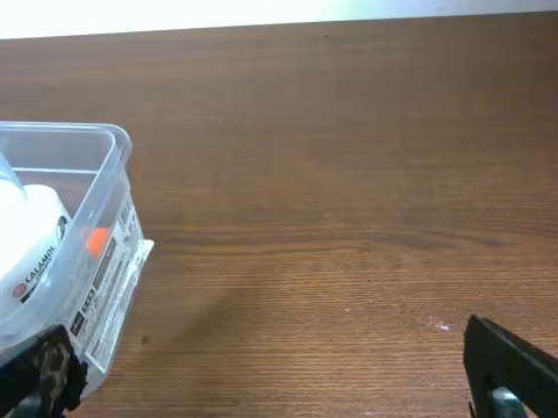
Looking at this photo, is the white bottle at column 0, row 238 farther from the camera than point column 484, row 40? no
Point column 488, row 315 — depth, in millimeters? Point column 488, row 315 sits about 245 mm away.
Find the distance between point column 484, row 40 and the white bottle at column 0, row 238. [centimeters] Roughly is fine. Looks like 58 cm.
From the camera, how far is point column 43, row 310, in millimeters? 149 mm or so.
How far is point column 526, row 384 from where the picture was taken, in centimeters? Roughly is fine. Maybe 7 cm.
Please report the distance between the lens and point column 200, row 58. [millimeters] Point column 200, row 58 sits about 487 mm away.
